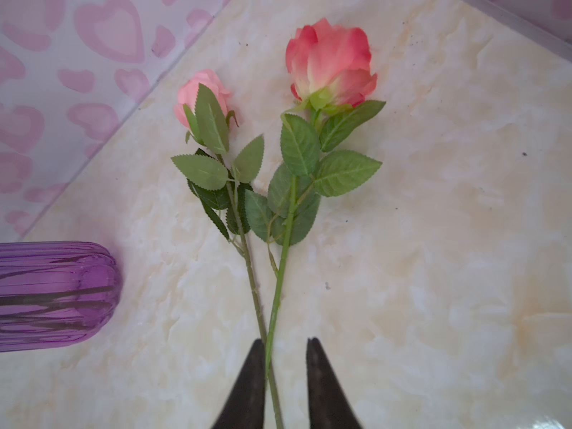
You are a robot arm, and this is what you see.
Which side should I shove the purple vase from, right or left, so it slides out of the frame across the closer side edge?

right

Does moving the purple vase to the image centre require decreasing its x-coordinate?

no

